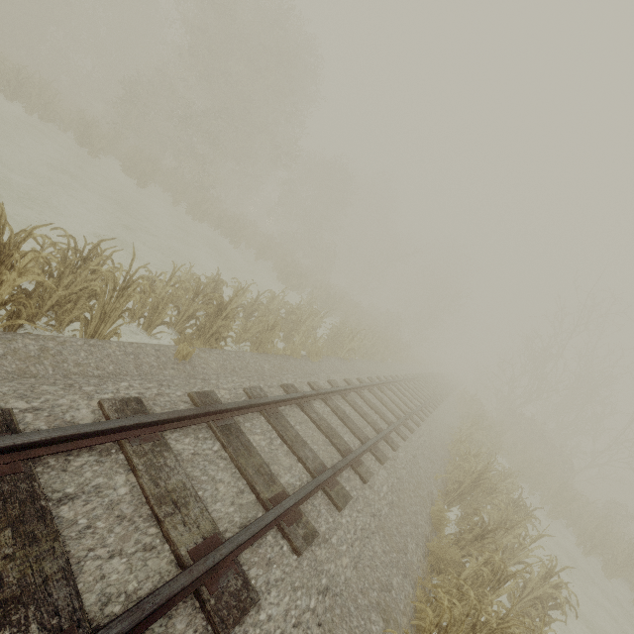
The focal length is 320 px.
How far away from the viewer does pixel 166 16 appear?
28.7 meters

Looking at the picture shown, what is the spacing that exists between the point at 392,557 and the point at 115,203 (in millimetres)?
15542

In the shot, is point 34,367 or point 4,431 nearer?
point 4,431

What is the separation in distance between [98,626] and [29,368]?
2.65 metres

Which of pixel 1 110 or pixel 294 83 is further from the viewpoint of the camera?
pixel 294 83

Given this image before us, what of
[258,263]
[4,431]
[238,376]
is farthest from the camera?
[258,263]

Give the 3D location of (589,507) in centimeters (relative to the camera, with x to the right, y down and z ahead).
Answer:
(1500, 1048, 1742)

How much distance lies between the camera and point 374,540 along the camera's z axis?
4824 mm

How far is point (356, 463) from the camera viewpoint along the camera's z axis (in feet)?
19.5

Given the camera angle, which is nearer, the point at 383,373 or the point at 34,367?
the point at 34,367

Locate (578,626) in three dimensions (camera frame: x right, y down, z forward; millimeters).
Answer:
(7205, 8545, 8750)

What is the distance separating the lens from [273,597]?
297 cm

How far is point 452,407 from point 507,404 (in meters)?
9.51

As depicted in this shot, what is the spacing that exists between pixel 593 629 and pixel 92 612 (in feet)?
45.3

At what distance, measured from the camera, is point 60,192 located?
1076cm

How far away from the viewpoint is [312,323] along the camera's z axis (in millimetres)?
12836

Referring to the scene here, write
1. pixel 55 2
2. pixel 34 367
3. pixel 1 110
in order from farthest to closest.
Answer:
pixel 55 2 > pixel 1 110 > pixel 34 367

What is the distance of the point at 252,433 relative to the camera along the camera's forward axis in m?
4.79

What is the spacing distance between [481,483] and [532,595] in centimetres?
226

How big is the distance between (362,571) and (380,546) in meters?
0.77

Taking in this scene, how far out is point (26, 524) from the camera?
7.25ft

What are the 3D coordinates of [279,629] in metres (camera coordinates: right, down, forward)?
(-0.33, 2.75, 2.79)

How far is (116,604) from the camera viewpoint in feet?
7.25
